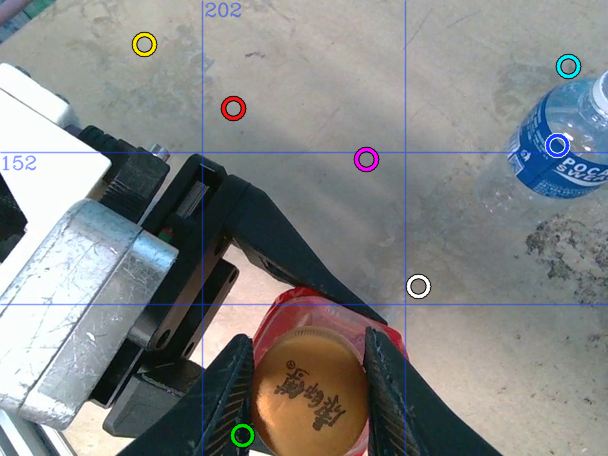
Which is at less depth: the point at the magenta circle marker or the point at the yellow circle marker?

point at the magenta circle marker

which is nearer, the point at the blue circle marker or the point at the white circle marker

point at the blue circle marker

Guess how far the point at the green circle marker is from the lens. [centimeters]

8.2

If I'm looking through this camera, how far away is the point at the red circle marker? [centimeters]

38.2

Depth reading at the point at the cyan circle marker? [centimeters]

35.9

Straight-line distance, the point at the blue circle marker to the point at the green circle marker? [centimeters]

22.7

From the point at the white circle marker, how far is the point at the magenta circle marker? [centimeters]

12.6

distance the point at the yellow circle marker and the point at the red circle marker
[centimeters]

14.4

